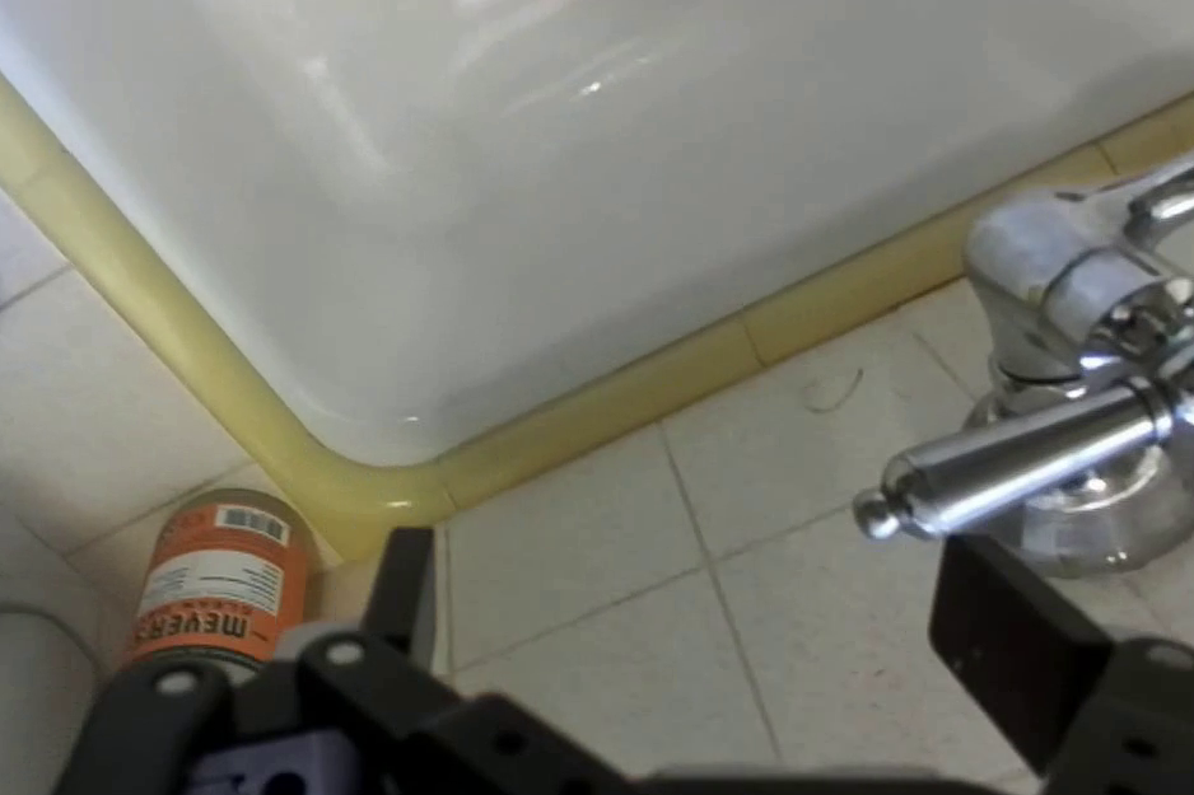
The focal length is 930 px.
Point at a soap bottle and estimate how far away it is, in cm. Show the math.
Position in the image: (225, 578)
Edges: (150, 564), (308, 606)
Apparent size = √((308 − 150)² + (606 − 564)²) = 163 px
Actual size ≈ 6.6 cm
Depth = focal length × actual size ÷ apparent size = 930 × 6.6 ÷ 163 = 37.7 cm
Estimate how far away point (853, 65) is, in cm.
39.3
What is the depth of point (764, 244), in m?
0.406
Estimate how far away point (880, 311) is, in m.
0.393
